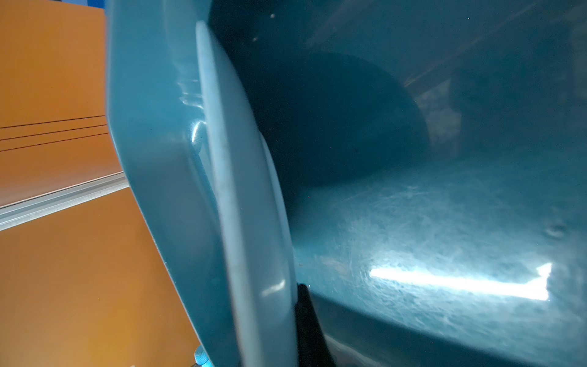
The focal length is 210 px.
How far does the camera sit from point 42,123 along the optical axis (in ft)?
0.921

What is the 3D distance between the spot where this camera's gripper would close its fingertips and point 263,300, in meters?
0.038

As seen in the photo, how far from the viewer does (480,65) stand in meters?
0.064

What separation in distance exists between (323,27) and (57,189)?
0.768 m

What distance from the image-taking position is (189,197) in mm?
209

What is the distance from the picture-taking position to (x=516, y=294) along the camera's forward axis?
7.8 centimetres

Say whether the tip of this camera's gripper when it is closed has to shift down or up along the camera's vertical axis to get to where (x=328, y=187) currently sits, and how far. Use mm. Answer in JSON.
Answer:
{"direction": "up", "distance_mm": 45}

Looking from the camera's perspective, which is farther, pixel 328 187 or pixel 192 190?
pixel 192 190

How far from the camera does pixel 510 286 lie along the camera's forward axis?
0.078 metres

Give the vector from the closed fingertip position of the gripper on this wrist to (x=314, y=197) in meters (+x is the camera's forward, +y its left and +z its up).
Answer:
(0.036, -0.018, 0.039)

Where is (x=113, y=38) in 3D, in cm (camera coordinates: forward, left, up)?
(8.4, 7.1, 5.3)

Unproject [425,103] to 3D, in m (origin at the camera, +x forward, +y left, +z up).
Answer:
(0.077, -0.052, 0.026)

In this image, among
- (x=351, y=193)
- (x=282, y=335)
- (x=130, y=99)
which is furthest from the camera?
(x=130, y=99)

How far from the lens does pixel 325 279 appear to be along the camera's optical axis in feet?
0.491

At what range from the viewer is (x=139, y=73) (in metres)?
0.110

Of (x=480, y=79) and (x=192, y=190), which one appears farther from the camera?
(x=192, y=190)

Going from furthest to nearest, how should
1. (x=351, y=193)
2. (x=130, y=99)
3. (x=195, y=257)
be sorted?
1. (x=195, y=257)
2. (x=130, y=99)
3. (x=351, y=193)

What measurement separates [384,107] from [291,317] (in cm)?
8.3

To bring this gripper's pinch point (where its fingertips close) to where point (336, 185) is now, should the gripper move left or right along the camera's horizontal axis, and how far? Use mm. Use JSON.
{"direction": "right", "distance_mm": 29}

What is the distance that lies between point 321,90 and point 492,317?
118mm

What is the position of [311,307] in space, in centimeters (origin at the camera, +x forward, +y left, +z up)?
(7.7, -0.9, -4.6)

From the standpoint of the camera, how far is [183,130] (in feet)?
0.630

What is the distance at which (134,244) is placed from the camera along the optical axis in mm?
639

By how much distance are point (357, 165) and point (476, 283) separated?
0.217 feet

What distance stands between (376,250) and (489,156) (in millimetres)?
65

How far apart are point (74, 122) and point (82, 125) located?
1.5 centimetres

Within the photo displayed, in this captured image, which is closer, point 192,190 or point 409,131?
point 409,131
